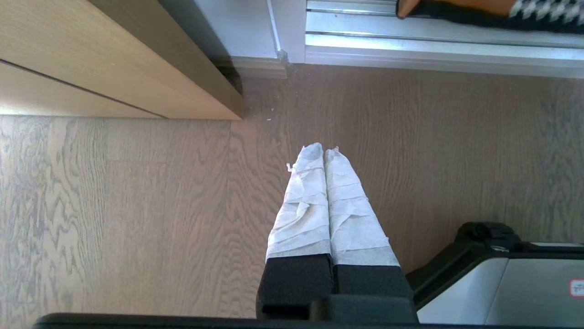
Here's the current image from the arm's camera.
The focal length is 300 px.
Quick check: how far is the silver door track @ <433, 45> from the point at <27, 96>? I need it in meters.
0.671 m

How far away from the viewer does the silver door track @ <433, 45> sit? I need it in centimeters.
55.0 cm

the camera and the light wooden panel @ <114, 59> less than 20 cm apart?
Nope

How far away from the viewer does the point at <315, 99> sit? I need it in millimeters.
621 mm

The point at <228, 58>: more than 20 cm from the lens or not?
Yep

